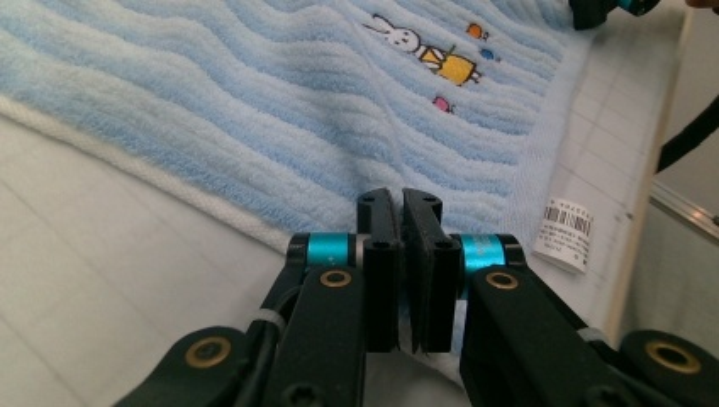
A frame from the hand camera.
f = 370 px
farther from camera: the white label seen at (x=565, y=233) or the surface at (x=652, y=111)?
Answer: the surface at (x=652, y=111)
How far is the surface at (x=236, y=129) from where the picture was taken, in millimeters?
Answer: 129 mm
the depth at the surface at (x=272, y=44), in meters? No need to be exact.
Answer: 0.15 m
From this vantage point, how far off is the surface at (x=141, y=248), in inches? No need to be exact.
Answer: 4 in
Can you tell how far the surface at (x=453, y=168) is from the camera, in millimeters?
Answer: 141 mm
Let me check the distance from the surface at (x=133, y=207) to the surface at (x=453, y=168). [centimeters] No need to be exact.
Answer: 11 cm
